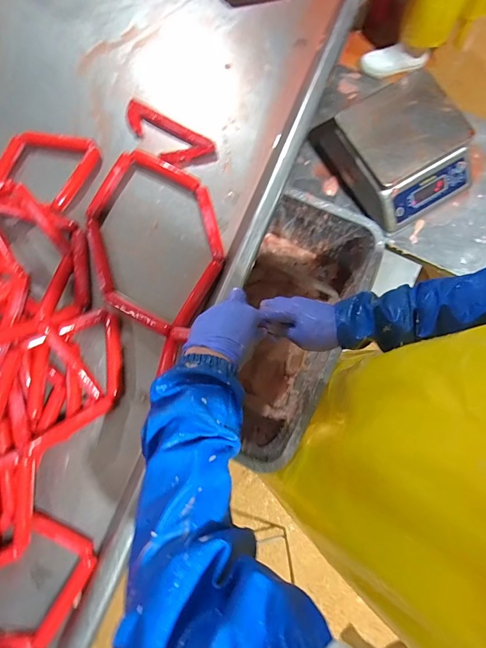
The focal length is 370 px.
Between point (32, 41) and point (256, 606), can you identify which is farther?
point (32, 41)

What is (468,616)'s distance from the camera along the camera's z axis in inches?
7.60

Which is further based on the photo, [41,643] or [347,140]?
[347,140]

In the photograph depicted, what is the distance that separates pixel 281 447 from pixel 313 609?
17.79 inches

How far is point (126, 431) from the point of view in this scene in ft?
2.025

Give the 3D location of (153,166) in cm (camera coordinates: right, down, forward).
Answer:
(-16.4, -28.9, 68.0)

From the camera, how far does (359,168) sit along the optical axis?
0.773 m

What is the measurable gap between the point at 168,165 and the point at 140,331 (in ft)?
0.997

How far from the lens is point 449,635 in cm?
19.9

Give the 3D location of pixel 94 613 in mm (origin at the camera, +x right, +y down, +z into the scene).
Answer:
(-214, 417, 535)

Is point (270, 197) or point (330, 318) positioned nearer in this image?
point (330, 318)

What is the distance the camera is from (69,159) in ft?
2.382

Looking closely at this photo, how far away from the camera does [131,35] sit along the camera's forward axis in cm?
76.2

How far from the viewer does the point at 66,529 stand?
22.63 inches

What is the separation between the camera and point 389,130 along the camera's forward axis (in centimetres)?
73.9

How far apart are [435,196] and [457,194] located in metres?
0.055

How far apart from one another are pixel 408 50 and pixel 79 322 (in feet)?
5.715

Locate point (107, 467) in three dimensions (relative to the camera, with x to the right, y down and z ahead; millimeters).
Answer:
(-222, 236, 608)

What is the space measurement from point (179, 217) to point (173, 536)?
537mm

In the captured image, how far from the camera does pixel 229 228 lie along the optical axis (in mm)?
665

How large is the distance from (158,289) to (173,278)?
3.6cm

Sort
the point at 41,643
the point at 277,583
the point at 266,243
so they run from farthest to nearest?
1. the point at 266,243
2. the point at 41,643
3. the point at 277,583

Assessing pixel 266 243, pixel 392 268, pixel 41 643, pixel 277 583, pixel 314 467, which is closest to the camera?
pixel 277 583
